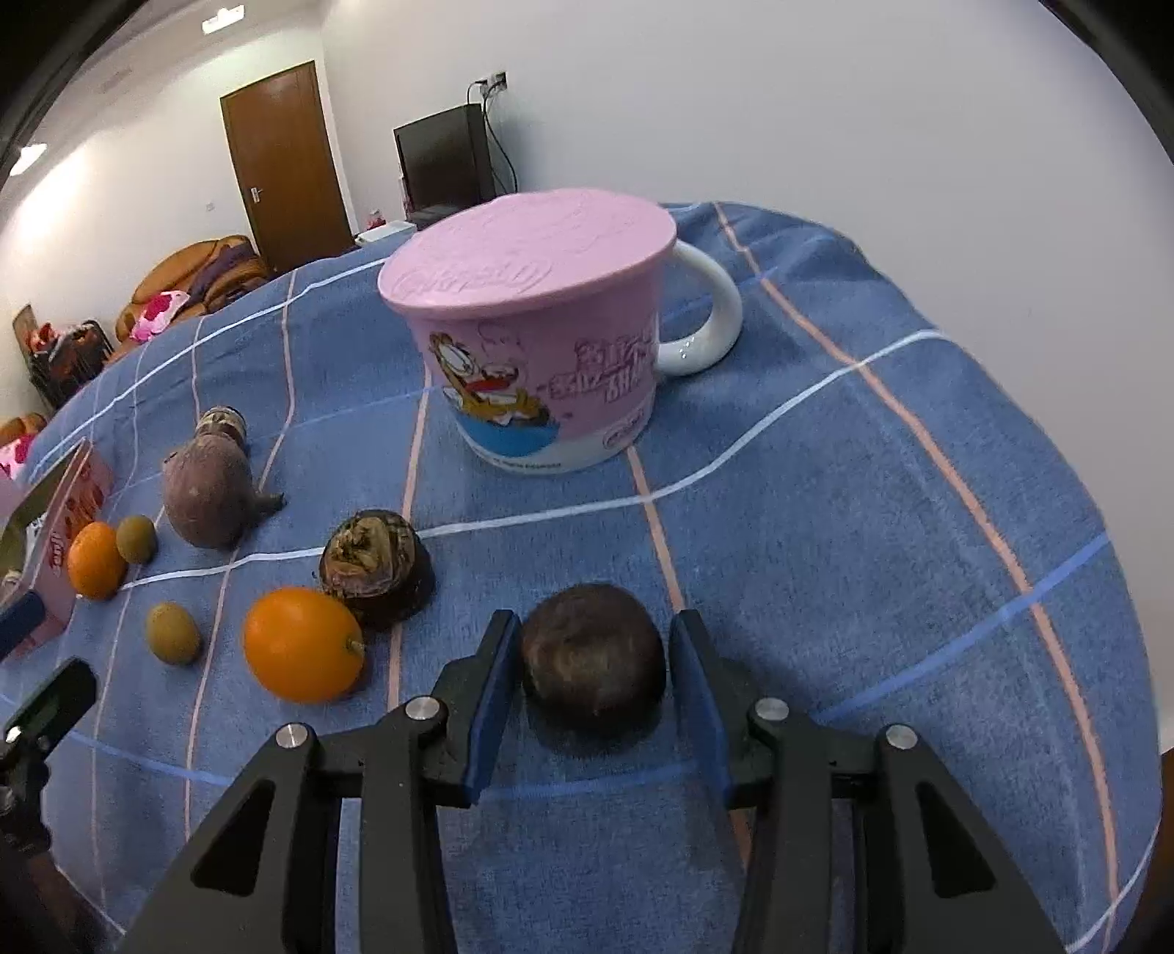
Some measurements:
In pixel coordinates with the origin at the top-left and y increasing downward, which has the larger y value: the dark brown fruit located at [593, 657] or the pink cartoon mug?
the dark brown fruit

Which way should the camera pan to bring the checked blue cloth located at [844, 514] to the centre of the view, left or right?
right

Which side edge of the frame is the checked blue cloth located at [844, 514] farthest from: right or left?
left

